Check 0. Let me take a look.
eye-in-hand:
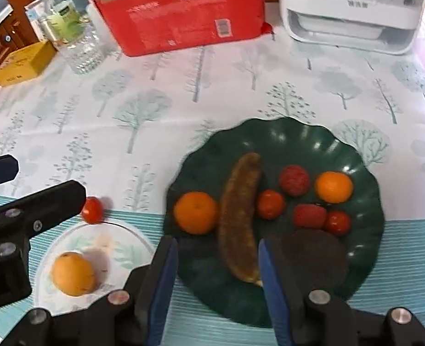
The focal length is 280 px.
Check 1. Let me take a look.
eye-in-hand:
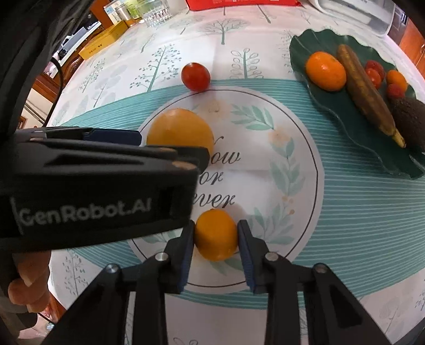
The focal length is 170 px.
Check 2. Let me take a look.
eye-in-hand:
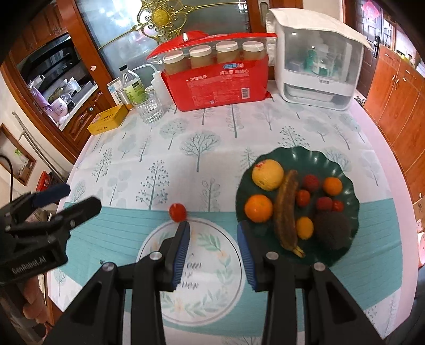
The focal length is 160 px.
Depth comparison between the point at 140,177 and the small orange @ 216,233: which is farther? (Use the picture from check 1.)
small orange @ 216,233
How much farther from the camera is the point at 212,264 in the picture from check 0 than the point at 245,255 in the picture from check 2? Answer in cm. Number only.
19.2
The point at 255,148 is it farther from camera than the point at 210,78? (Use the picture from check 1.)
no
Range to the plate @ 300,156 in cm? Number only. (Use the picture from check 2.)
29.2
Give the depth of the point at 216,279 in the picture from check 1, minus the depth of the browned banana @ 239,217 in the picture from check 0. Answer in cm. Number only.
-15.7
